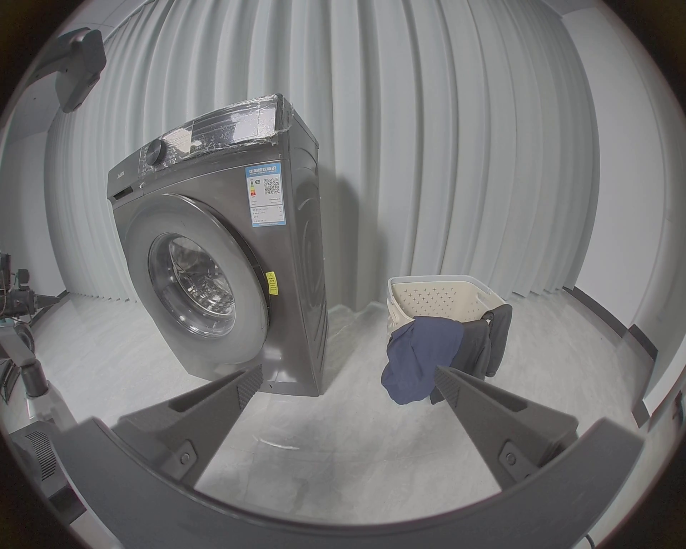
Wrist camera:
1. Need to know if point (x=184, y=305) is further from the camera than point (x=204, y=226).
yes
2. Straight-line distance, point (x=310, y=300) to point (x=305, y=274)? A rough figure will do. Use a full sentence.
Point (x=305, y=274) lies at a distance from point (x=310, y=300) of about 9 cm.
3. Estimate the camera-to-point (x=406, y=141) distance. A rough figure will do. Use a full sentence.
From the lens, point (x=406, y=141) is about 68 cm away.
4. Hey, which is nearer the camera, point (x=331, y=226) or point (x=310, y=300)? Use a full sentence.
Weighing point (x=331, y=226) against point (x=310, y=300) for camera distance, the nearer is point (x=310, y=300).
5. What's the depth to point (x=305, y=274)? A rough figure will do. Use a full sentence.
The camera sees point (x=305, y=274) at a depth of 44 cm.
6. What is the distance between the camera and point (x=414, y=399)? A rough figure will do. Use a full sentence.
The range from the camera to point (x=414, y=399) is 52 cm.
